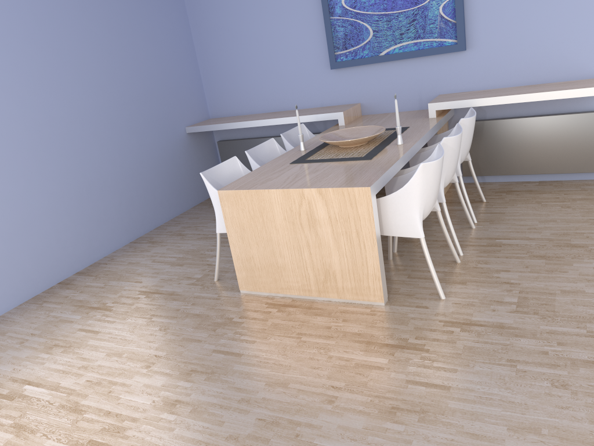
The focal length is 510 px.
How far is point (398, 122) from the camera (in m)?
3.502
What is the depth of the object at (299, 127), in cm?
388.3
